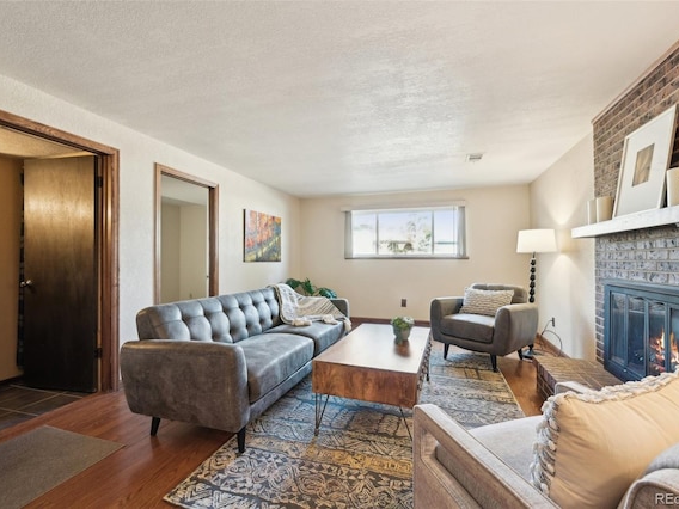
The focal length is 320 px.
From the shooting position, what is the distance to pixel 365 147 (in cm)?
320

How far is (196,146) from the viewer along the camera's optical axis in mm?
3247

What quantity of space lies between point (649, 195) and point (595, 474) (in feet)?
6.68

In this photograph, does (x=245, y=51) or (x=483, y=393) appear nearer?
(x=245, y=51)

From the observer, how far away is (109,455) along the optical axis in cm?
185

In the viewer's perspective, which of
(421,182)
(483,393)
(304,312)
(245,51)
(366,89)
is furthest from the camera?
(421,182)

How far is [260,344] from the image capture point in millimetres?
2488

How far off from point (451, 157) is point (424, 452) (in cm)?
315

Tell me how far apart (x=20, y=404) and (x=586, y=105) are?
4.87m

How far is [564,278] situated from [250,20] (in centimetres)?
374

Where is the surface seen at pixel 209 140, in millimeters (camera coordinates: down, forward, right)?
(-1086, 3082, -1228)

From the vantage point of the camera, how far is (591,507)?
656 millimetres

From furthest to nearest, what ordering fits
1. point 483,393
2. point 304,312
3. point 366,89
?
point 304,312 → point 483,393 → point 366,89

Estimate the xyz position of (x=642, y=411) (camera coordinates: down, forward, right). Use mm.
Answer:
(354, 696, 683)

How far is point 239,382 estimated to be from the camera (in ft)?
5.92

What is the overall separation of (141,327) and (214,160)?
2219mm

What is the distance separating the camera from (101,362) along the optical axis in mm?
2708

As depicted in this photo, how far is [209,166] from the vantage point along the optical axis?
3768mm

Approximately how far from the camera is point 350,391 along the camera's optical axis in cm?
193

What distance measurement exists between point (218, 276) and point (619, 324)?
152 inches

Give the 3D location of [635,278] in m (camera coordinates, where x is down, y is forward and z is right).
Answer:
(0.17, 2.12, 2.03)

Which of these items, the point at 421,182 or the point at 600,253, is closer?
the point at 600,253

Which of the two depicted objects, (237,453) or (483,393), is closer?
(237,453)
